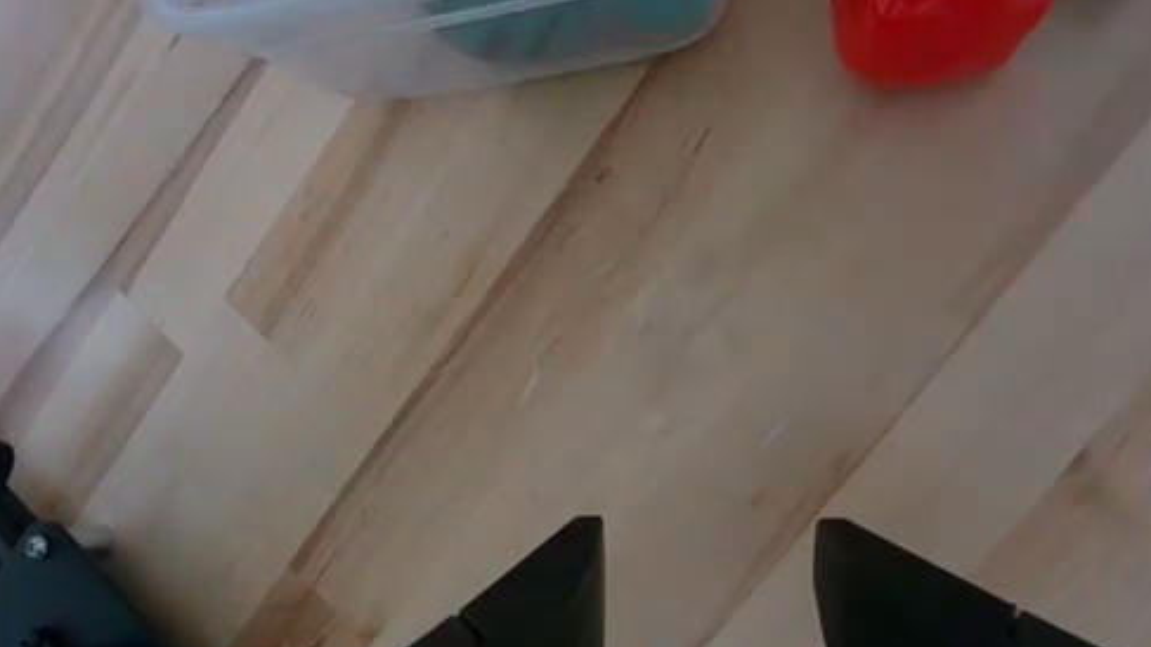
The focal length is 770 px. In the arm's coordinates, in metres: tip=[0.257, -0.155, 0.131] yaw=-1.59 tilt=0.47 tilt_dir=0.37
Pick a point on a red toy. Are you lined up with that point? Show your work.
Red toy: at (918, 41)
Where the gripper would land: (759, 519)
Offset right in the image ≈ 0.046 m
Offset up in the image ≈ 0.132 m
Image right, in the arm's axes = (cos(yaw), sin(yaw)) = (cos(-1.59), sin(-1.59)) = (-0.019, -1.000)
Image up, in the arm's axes = (-sin(yaw), cos(yaw)) = (1.000, -0.019)
Move = offset right * image right + offset up * image up = 0.046 * (-0.019, -1.000) + 0.132 * (1.000, -0.019) = (0.131, -0.049) m
Goal = tip + move = (0.257, -0.155) + (0.131, -0.049) = (0.388, -0.204) m
Length of the move = sqrt(0.131^2 + (-0.049)^2) = 0.140 m
Lined up (within 0.02 m)? 0.140 >= 0.02, so no
